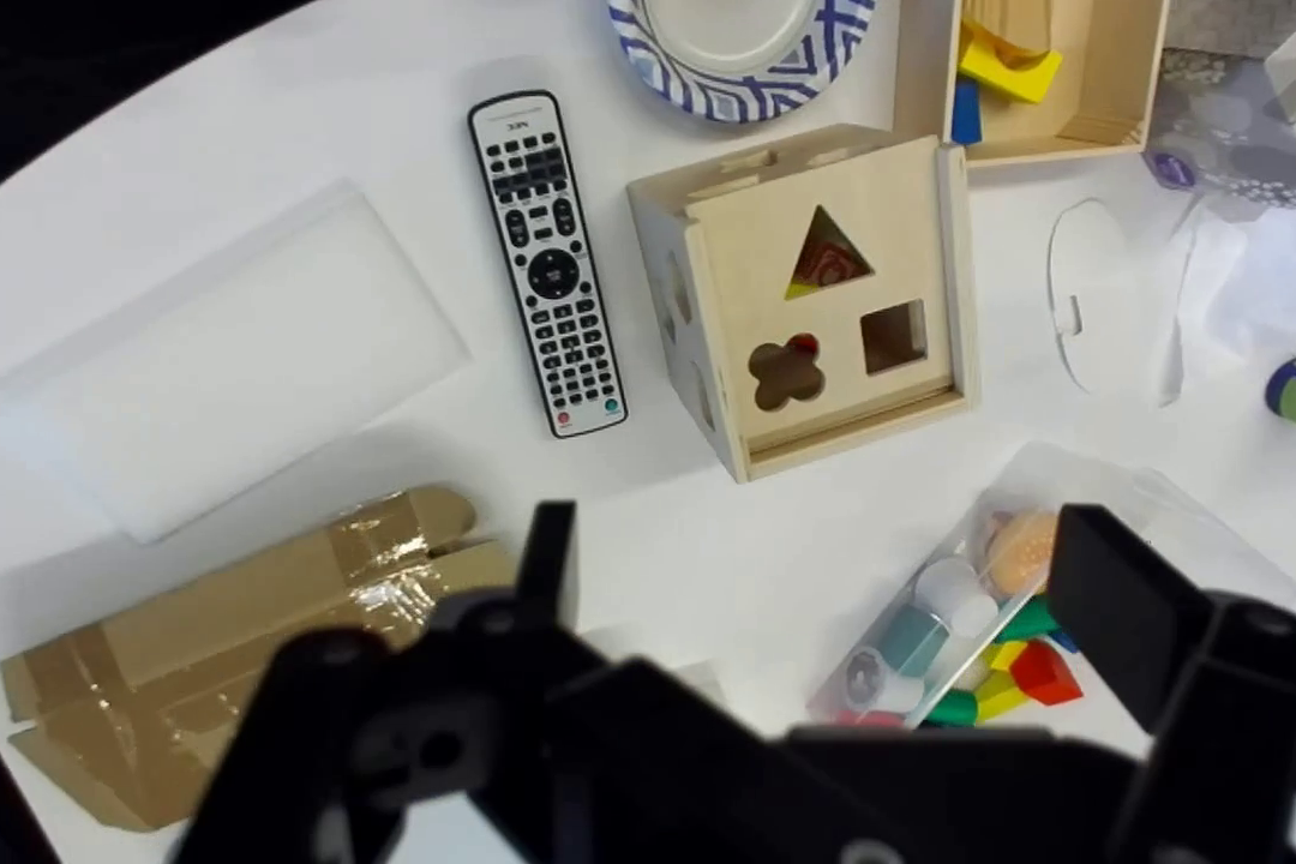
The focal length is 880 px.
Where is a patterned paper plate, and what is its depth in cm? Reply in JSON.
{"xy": [738, 58], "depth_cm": 50.8}
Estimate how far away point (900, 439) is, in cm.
63.9
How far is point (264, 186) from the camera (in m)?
0.484
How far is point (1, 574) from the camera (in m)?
0.539
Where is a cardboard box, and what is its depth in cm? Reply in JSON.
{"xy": [130, 691], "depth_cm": 52.1}
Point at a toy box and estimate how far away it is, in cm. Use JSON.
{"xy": [802, 232], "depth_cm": 42.3}
